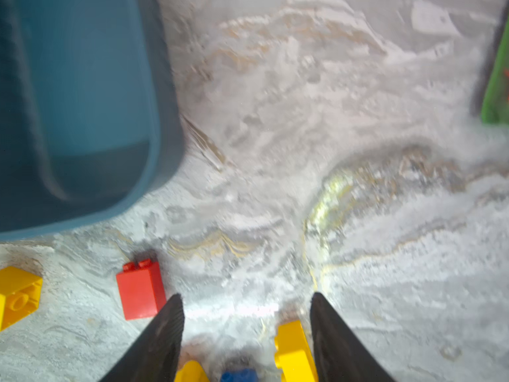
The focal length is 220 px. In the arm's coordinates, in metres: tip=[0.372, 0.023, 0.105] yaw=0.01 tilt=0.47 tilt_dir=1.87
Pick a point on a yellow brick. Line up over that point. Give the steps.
Yellow brick: pixel (292, 358)
Going straight down, the gripper lands at: (258, 241)
Error right in the picture ~ 0.026 m
Error up in the picture ~ -0.069 m
Picture right, in the arm's axes = (cos(yaw), sin(yaw)) = (cos(0.01), sin(0.01)) = (1.000, 0.010)
Picture up, in the arm's axes = (-sin(yaw), cos(yaw)) = (-0.010, 1.000)
Move = error right * picture right + error up * picture up = 0.026 * (1.000, 0.010) + (-0.069) * (-0.010, 1.000) = (0.027, -0.069) m
Target = tip + move = (0.372, 0.023) + (0.027, -0.069) = (0.399, -0.046) m
Distance to move = sqrt(0.027**2 + (-0.069)**2) = 0.074 m
Lined up already (within 0.02 m)? 0.074 >= 0.02, so no
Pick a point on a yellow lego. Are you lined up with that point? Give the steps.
Yellow lego: pixel (2, 294)
Going straight down, the gripper lands at: (258, 241)
Error right in the picture ~ -0.213 m
Error up in the picture ~ -0.043 m
Picture right, in the arm's axes = (cos(yaw), sin(yaw)) = (cos(0.01), sin(0.01)) = (1.000, 0.010)
Picture up, in the arm's axes = (-sin(yaw), cos(yaw)) = (-0.010, 1.000)
Move = error right * picture right + error up * picture up = -0.213 * (1.000, 0.010) + (-0.043) * (-0.010, 1.000) = (-0.213, -0.045) m
Target = tip + move = (0.372, 0.023) + (-0.213, -0.045) = (0.159, -0.022) m
Distance to move = sqrt((-0.213)**2 + (-0.045)**2) = 0.218 m
Lined up (within 0.02 m)? 0.218 >= 0.02, so no
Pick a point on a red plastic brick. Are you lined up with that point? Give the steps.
Red plastic brick: pixel (141, 287)
Going straight down, the gripper lands at: (258, 241)
Error right in the picture ~ -0.096 m
Error up in the picture ~ -0.037 m
Picture right, in the arm's axes = (cos(yaw), sin(yaw)) = (cos(0.01), sin(0.01)) = (1.000, 0.010)
Picture up, in the arm's axes = (-sin(yaw), cos(yaw)) = (-0.010, 1.000)
Move = error right * picture right + error up * picture up = -0.096 * (1.000, 0.010) + (-0.037) * (-0.010, 1.000) = (-0.096, -0.038) m
Target = tip + move = (0.372, 0.023) + (-0.096, -0.038) = (0.276, -0.015) m
Distance to move = sqrt((-0.096)**2 + (-0.038)**2) = 0.103 m
Lined up (within 0.02 m)? 0.103 >= 0.02, so no
